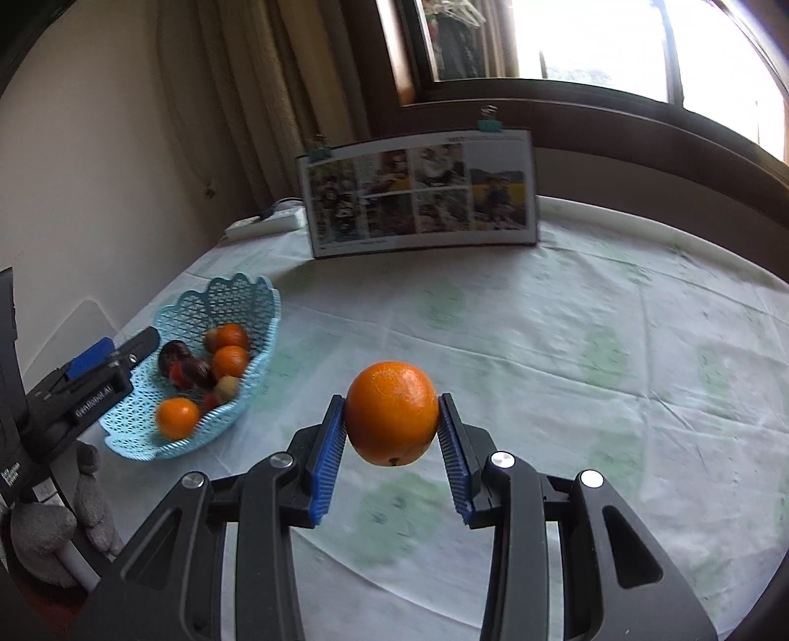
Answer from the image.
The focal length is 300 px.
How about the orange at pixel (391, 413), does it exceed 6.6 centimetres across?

No.

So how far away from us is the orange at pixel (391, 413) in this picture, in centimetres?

10.1

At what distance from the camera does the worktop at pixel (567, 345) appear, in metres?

0.214

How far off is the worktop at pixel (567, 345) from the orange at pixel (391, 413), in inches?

7.2

